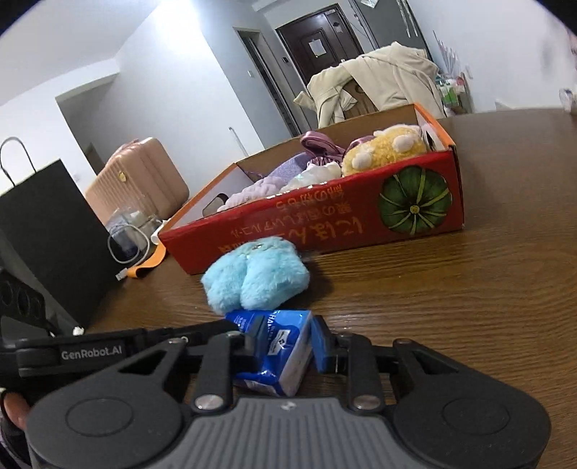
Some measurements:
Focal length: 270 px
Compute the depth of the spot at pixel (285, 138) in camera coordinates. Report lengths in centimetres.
320.1 centimetres
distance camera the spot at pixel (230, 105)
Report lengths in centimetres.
243.5 centimetres
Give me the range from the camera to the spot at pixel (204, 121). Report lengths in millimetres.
2619 millimetres
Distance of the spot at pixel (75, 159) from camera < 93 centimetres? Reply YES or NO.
NO
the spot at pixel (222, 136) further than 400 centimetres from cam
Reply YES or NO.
NO
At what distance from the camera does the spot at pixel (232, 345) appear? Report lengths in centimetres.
9.6 centimetres
